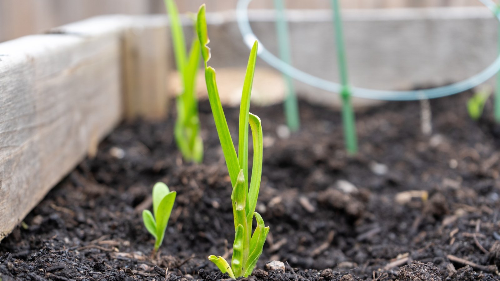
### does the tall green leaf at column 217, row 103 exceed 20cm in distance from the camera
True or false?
true

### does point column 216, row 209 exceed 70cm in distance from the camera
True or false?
false

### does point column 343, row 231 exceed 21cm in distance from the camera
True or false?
true

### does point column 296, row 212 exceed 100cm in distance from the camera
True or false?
false

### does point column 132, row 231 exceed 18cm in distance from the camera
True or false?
true

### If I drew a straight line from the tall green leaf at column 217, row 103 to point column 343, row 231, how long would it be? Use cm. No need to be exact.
around 17cm

